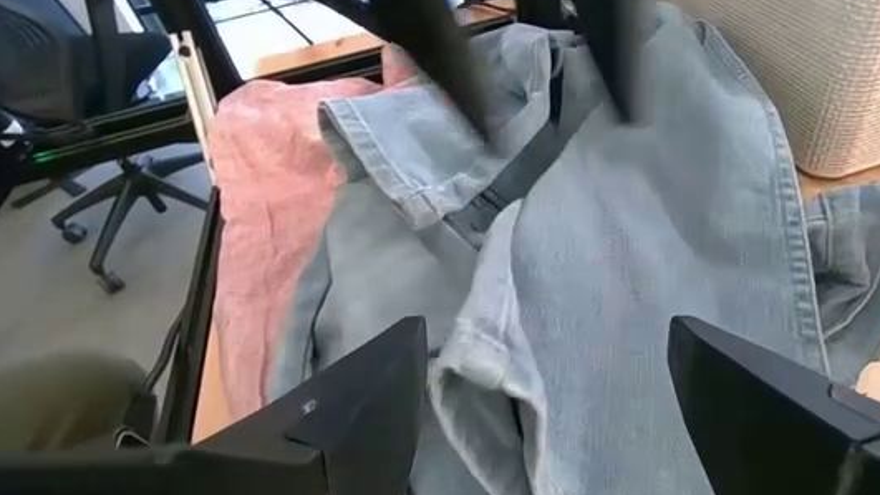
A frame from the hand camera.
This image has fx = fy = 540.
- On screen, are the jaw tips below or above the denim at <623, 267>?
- Below
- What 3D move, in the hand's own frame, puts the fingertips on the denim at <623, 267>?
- Right: 0.05 metres; down: 0.05 metres; forward: 0.17 metres
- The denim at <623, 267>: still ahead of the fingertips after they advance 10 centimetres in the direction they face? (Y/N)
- Y
